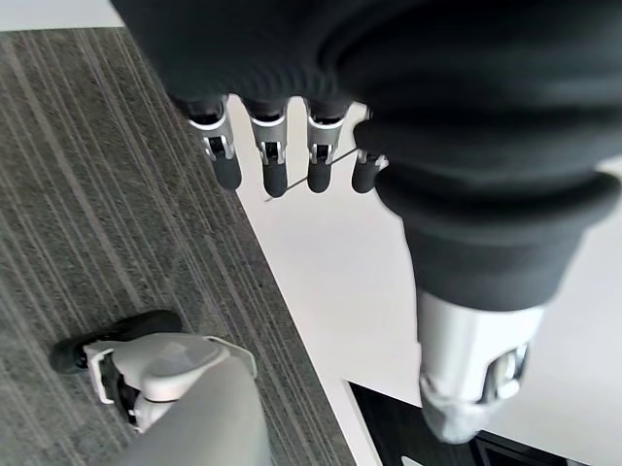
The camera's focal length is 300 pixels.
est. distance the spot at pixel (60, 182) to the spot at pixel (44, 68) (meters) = 0.20
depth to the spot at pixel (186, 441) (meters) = 0.18
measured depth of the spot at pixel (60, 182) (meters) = 0.51
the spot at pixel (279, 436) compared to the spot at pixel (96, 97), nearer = spot at pixel (96, 97)
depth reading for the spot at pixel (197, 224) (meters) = 0.62
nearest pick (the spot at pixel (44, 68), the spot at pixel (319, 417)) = spot at pixel (44, 68)
